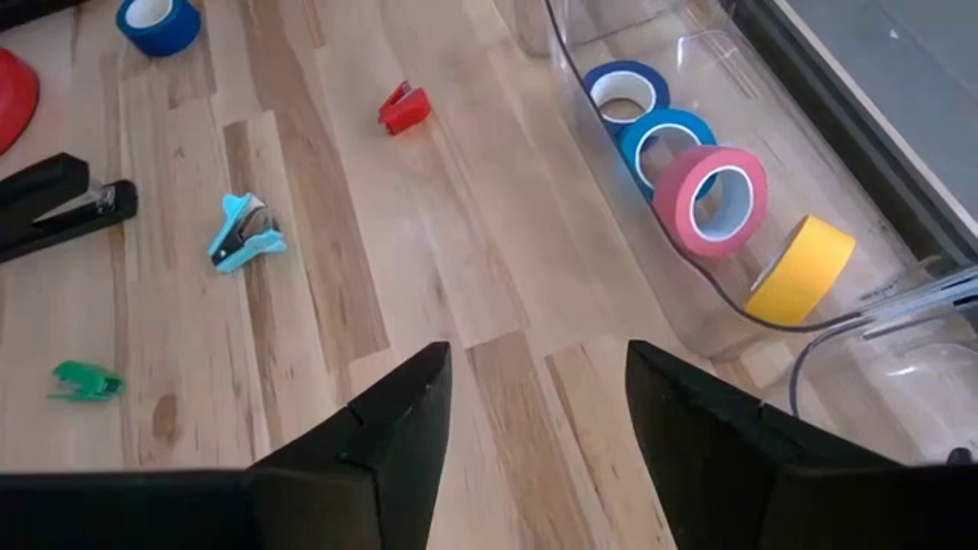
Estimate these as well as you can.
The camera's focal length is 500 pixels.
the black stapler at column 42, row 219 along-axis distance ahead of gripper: 0.26 meters
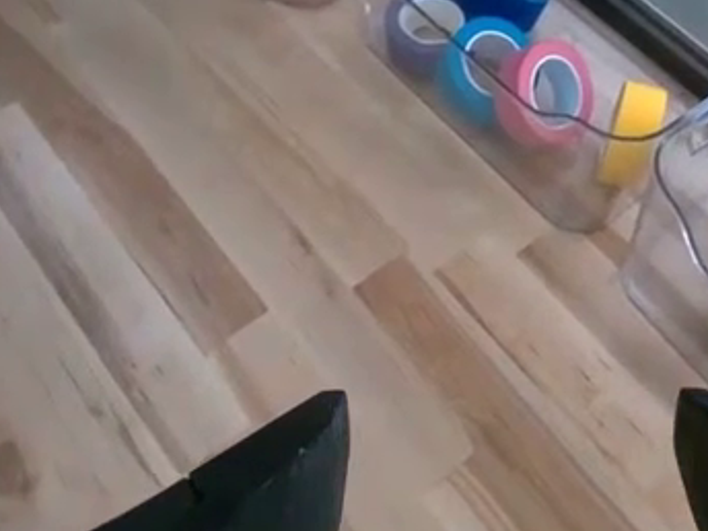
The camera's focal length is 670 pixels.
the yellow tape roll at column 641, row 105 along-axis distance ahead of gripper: 0.30 meters
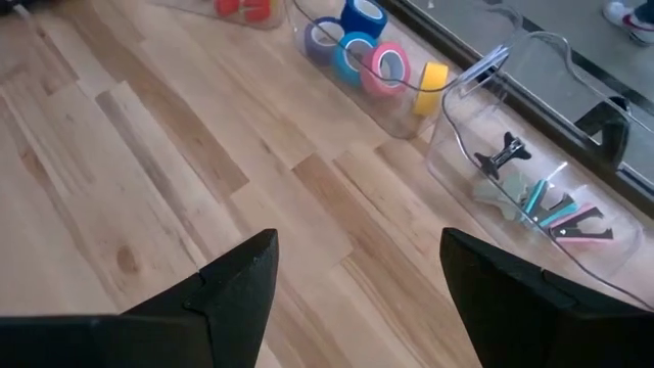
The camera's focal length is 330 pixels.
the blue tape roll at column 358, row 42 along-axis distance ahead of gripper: 0.36 meters
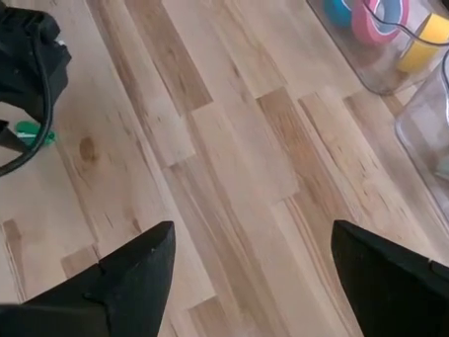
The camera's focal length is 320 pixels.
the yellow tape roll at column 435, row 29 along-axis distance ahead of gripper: 0.26 meters
